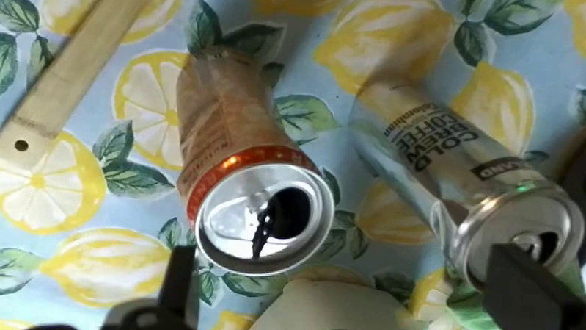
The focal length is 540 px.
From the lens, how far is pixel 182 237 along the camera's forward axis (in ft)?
1.21

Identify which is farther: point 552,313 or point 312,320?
point 312,320

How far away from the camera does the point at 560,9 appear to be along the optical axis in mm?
366

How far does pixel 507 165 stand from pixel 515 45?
0.16 m

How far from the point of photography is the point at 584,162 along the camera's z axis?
40.9 cm

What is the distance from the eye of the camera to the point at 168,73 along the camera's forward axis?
0.32 meters

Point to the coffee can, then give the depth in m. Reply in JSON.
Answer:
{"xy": [461, 158], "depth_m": 0.257}

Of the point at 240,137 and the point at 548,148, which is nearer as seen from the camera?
the point at 240,137

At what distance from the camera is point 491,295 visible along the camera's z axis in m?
0.16

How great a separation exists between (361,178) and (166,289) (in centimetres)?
26.9

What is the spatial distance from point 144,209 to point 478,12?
24.7 centimetres

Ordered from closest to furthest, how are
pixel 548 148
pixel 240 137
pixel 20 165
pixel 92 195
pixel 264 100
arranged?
pixel 240 137
pixel 264 100
pixel 20 165
pixel 92 195
pixel 548 148

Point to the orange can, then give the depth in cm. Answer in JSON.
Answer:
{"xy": [243, 151], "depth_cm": 19.5}

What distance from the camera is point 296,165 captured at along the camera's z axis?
196 mm

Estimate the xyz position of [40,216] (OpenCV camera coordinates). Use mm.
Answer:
(-165, 33, 337)

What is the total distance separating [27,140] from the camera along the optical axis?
0.30 m

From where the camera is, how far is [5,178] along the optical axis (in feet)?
1.05

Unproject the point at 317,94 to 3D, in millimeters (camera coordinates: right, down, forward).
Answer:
(15, -45, 350)

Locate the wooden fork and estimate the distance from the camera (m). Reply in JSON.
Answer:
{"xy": [88, 51], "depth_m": 0.294}

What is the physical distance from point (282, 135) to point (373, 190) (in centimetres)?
19.3
